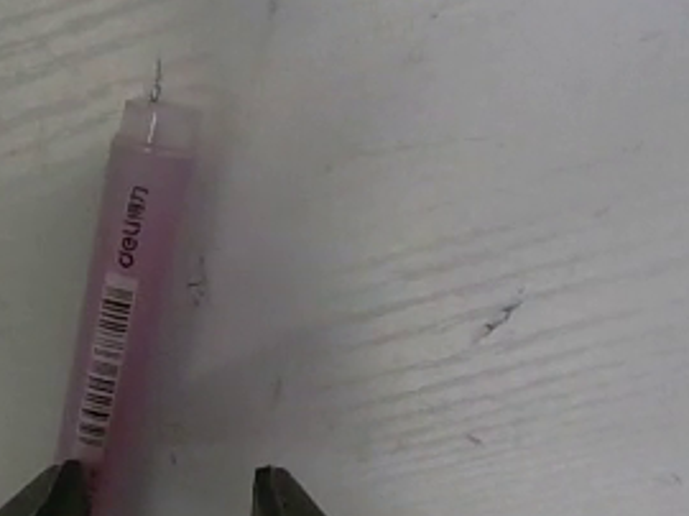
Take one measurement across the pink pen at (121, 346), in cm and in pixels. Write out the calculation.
Actual size ≈ 1.1 cm
Edge pixels: (76, 337), (151, 352)
Size in pixels = √((151 - 76)² + (352 - 337)²) = 76 px
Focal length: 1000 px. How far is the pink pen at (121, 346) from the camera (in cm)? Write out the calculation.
Distance from the camera = focal length · actual size / size in pixels = 1000 · 1.1 / 76 = 14.5 cm
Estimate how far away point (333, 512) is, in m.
0.161
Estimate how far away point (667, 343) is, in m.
0.149
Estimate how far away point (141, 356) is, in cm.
15.1
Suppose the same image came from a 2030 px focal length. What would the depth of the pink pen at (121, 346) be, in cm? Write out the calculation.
Distance from the camera = focal length · actual size / size in pixels = 2030 · 1.1 / 76 = 29.4 cm
